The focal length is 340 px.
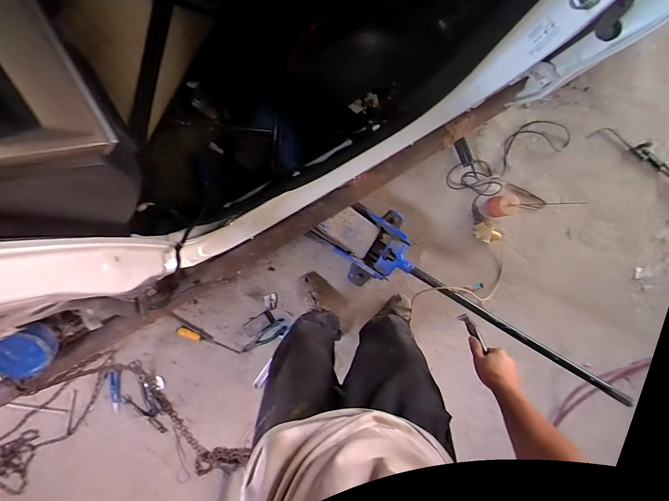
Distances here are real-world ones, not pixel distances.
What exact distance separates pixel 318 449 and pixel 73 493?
1549 mm

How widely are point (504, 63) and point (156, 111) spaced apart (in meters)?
0.850

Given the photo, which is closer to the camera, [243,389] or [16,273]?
[16,273]

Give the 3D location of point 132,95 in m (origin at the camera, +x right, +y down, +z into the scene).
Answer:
(-0.489, -0.376, 0.825)

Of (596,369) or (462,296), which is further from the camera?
(596,369)

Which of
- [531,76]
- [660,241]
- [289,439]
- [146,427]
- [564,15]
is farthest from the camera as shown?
[146,427]

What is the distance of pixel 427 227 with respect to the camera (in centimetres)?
138.3

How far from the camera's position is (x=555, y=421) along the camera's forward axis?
1443mm

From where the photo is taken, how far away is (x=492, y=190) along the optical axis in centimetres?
133.4

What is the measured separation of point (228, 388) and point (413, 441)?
1.071m

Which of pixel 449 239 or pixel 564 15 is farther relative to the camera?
pixel 449 239

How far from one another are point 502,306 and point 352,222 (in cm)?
72.7

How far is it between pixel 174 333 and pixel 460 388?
1195mm

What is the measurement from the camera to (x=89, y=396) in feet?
4.426

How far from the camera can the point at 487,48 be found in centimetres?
75.7

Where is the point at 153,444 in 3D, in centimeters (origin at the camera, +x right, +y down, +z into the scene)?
(-73.6, 78.8, 137.9)

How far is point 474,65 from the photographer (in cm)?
80.0

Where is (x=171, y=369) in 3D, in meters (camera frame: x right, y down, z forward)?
(-0.659, 0.482, 1.373)

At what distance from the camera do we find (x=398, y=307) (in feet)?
4.315

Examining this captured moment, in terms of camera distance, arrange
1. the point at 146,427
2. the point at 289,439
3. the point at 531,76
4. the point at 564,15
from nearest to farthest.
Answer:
the point at 289,439
the point at 564,15
the point at 531,76
the point at 146,427

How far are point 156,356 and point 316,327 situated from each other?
28.14 inches

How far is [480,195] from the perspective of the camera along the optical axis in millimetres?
1307

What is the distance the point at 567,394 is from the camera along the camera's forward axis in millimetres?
1327
